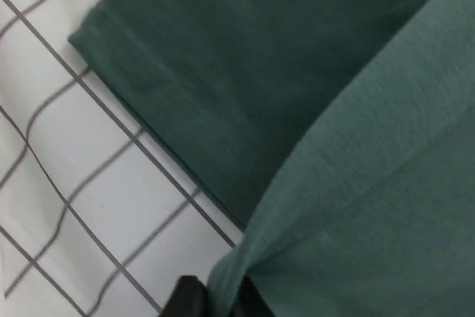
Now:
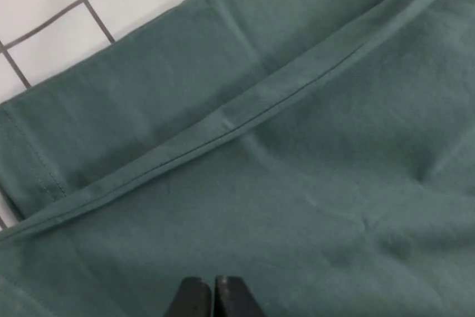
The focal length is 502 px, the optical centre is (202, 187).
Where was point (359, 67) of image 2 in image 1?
out of view
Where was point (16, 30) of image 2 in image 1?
out of view
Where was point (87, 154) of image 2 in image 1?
[188, 35]
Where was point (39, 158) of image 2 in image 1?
[143, 51]
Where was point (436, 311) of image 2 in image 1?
out of view
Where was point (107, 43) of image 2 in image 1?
out of view
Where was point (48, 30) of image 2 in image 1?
out of view
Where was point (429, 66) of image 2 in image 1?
out of view
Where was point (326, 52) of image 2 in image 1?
out of view
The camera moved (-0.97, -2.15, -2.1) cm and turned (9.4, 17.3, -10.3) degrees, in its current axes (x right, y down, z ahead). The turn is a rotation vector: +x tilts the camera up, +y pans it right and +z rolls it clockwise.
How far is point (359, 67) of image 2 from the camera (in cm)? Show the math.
In image 1: out of view, so can't triangulate
Estimated depth ≈ 26.1 cm
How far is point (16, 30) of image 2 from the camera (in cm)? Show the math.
In image 1: out of view, so can't triangulate
Estimated depth ≈ 25.9 cm
